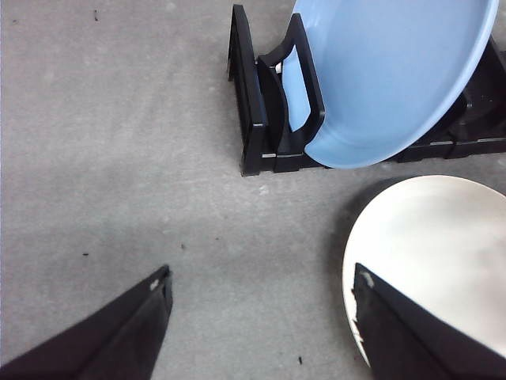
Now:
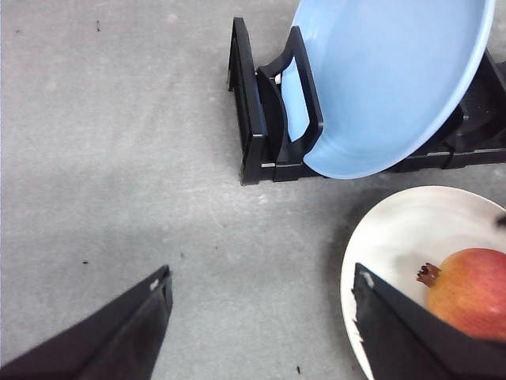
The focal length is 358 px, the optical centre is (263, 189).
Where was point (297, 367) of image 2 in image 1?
[299, 358]
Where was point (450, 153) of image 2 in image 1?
[452, 143]
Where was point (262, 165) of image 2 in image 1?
[262, 155]
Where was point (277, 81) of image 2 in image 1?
[278, 70]
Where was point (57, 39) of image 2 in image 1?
[54, 28]
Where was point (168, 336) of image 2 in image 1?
[170, 326]
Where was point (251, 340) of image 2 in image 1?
[252, 331]
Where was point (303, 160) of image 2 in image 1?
[304, 150]
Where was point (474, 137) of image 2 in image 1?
[477, 126]
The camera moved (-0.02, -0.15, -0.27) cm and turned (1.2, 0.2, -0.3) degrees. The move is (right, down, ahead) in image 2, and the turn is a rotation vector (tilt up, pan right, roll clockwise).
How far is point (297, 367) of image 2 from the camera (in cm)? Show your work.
In image 1: (299, 358)
Lens distortion: small
Without the rotation = (299, 358) rotated by (-1.2, -0.2, 0.3) degrees = (297, 367)
Disparity in x = 297 − 297 = 0 px, too small to triangulate
Estimated depth ≈ 27.5 cm
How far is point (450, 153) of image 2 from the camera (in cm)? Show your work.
In image 1: (452, 143)
Lens distortion: small
Without the rotation = (452, 143) rotated by (-1.2, -0.2, 0.3) degrees = (450, 152)
Disparity in y = 152 − 153 = -1 px, too small to triangulate
Estimated depth ≈ 35.2 cm
